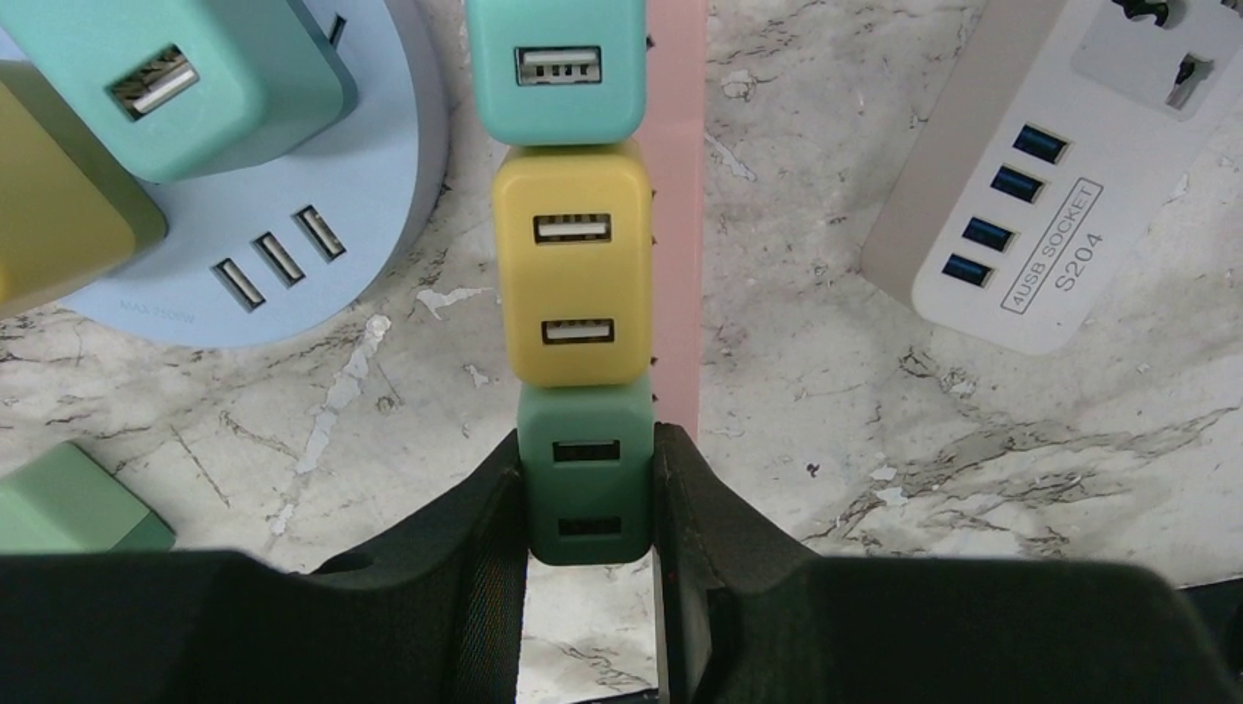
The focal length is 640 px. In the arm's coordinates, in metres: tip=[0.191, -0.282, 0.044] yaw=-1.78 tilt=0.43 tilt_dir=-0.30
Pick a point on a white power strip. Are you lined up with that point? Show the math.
White power strip: at (1089, 96)
Going straight down, the gripper lands at: (596, 438)
Gap right in the picture ≈ 0.109 m
Gap up in the picture ≈ 0.074 m
Picture right, in the arm's axes = (cos(yaw), sin(yaw)) = (cos(-1.78), sin(-1.78)) = (-0.208, -0.978)
Picture up, in the arm's axes = (-sin(yaw), cos(yaw)) = (0.978, -0.208)
Move = gap right · picture right + gap up · picture up = 0.109 · (-0.208, -0.978) + 0.074 · (0.978, -0.208) = (0.050, -0.122) m
Target = tip + move = (0.191, -0.282) + (0.050, -0.122) = (0.241, -0.404) m
Distance to move = √(0.050² + (-0.122)²) = 0.132 m
Lined up (within 0.02 m)? 0.132 ≥ 0.02, so no
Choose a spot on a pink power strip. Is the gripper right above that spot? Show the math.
Pink power strip: at (670, 132)
Going straight down, the gripper lands at: (596, 438)
Gap right in the picture ≈ 0.018 m
Gap up in the picture ≈ 0.066 m
Picture right, in the arm's axes = (cos(yaw), sin(yaw)) = (cos(-1.78), sin(-1.78)) = (-0.208, -0.978)
Picture up, in the arm's axes = (-sin(yaw), cos(yaw)) = (0.978, -0.208)
Move = gap right · picture right + gap up · picture up = 0.018 · (-0.208, -0.978) + 0.066 · (0.978, -0.208) = (0.061, -0.031) m
Target = tip + move = (0.191, -0.282) + (0.061, -0.031) = (0.252, -0.313) m
Distance to move = √(0.061² + (-0.031)²) = 0.068 m
Lined up (within 0.02 m)? 0.068 ≥ 0.02, so no
